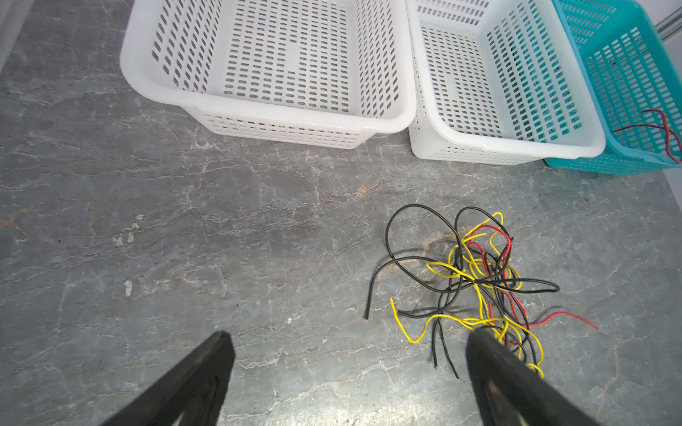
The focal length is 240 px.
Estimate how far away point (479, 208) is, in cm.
36.0
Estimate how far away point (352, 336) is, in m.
0.273
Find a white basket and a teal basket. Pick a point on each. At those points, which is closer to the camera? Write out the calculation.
White basket: pixel (297, 71), depth ≈ 35.0 cm
Teal basket: pixel (619, 82), depth ≈ 48.8 cm
Compare the depths: 35.0 < 48.8
Answer: white basket
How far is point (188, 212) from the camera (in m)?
0.270
